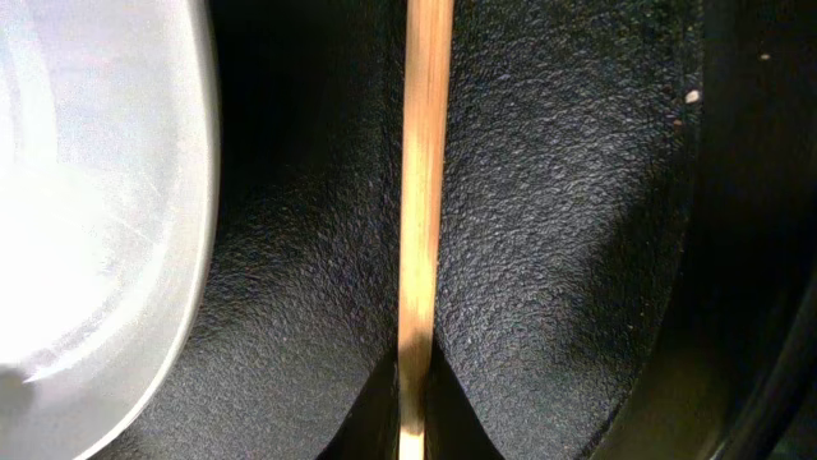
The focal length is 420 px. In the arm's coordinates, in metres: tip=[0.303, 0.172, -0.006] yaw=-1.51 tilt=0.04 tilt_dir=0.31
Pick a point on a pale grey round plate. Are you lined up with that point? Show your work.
Pale grey round plate: at (109, 159)
Going straight down, the gripper lands at: (403, 380)
Offset right in the picture ≈ -0.057 m
Offset up in the picture ≈ 0.051 m
Picture right, in the arm's axes = (cos(yaw), sin(yaw)) = (cos(-1.51), sin(-1.51)) = (0.061, -0.998)
Picture up, in the arm's axes = (-sin(yaw), cos(yaw)) = (0.998, 0.061)
Move = offset right * picture right + offset up * picture up = -0.057 * (0.061, -0.998) + 0.051 * (0.998, 0.061) = (0.047, 0.060) m
Goal = tip + move = (0.303, 0.172) + (0.047, 0.060) = (0.350, 0.232) m
Distance to move = sqrt(0.047^2 + 0.060^2) = 0.076 m
Lined up (within 0.02 m)? 0.076 >= 0.02, so no
